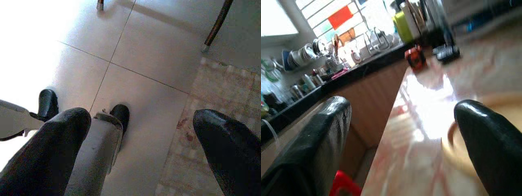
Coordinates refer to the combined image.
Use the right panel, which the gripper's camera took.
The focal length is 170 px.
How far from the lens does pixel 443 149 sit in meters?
0.19

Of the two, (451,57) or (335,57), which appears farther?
(335,57)

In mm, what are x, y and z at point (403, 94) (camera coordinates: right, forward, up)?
(34, 580, 10)

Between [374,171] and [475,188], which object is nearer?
[475,188]

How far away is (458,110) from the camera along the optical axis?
0.10m

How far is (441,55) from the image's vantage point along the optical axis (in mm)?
668

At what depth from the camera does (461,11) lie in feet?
3.13

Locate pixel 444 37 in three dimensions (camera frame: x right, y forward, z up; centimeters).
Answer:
(33.6, 108.8, 39.1)

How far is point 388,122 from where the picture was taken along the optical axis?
0.44 m

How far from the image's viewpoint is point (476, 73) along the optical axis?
0.45m

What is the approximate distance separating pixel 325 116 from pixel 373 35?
1.65 metres

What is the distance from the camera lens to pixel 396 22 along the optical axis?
3.793 ft

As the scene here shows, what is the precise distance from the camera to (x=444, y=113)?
0.35 meters

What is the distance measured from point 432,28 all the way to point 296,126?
1.11m

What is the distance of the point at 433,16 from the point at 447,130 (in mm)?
1119

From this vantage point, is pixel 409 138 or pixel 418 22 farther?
pixel 418 22

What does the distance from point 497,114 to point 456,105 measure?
1.11 inches
